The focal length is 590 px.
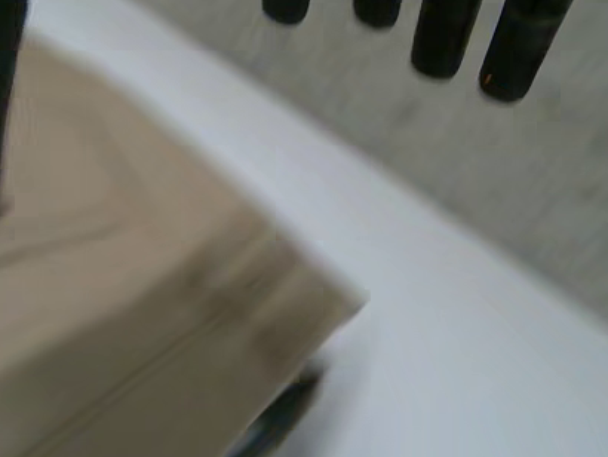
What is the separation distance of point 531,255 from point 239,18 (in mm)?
425

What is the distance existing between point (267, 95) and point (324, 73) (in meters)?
0.070

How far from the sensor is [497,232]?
2.103 feet

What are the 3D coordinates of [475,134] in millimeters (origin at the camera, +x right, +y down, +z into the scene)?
(179, -99, 622)

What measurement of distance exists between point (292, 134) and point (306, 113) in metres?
0.069

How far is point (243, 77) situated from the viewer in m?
0.688

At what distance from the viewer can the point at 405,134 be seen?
649 mm

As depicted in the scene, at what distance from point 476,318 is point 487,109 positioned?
0.226 meters

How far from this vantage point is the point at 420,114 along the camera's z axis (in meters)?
0.638

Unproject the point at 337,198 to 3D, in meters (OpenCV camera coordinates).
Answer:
(0.031, -0.029, 0.553)

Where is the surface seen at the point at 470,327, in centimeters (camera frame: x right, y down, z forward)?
(14.0, 8.3, 50.3)

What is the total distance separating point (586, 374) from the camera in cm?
53.9

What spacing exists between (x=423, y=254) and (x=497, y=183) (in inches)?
5.34

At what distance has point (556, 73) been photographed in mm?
579

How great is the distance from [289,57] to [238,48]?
68 millimetres

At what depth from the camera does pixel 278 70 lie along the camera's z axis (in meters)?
0.683

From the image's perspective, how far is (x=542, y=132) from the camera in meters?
0.599

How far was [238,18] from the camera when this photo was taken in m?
0.683
